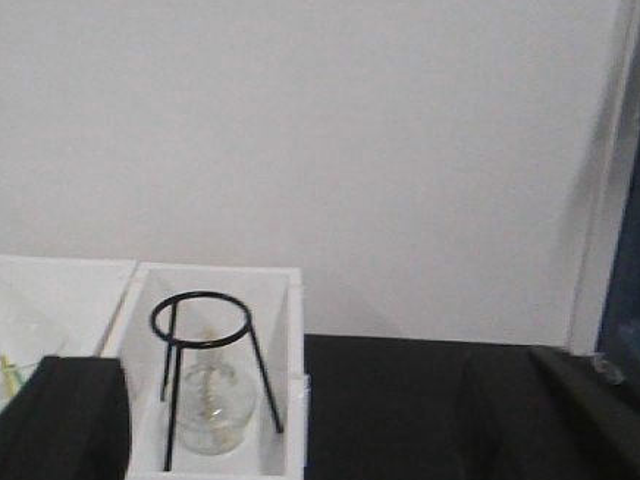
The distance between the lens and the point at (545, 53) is 67.8 cm.
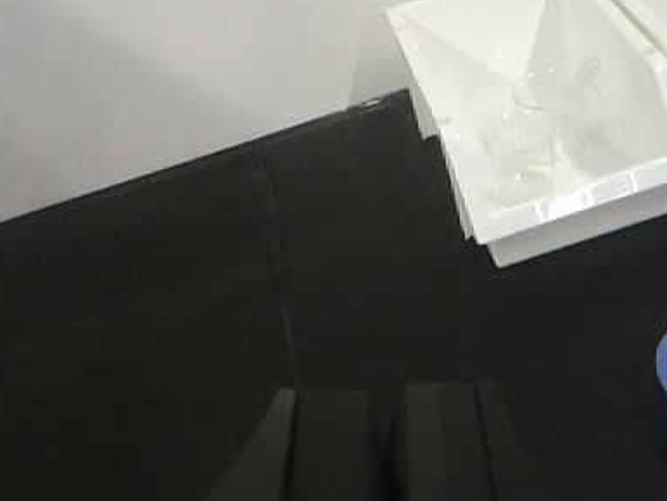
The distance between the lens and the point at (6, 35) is 71.7 cm.
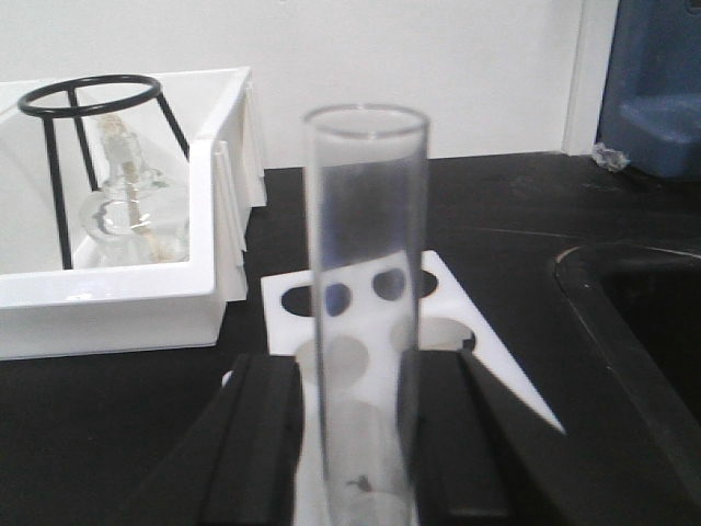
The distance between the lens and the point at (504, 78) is 51.4 cm.
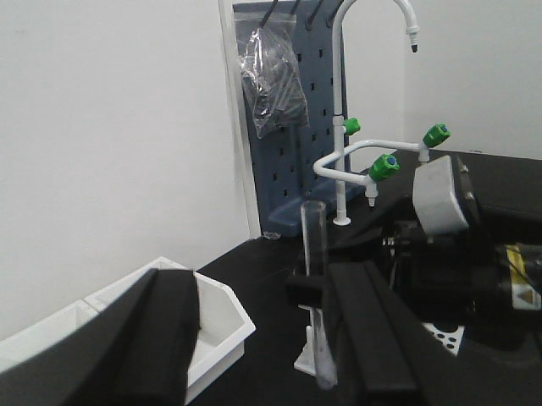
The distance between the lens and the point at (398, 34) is 147.8 cm.
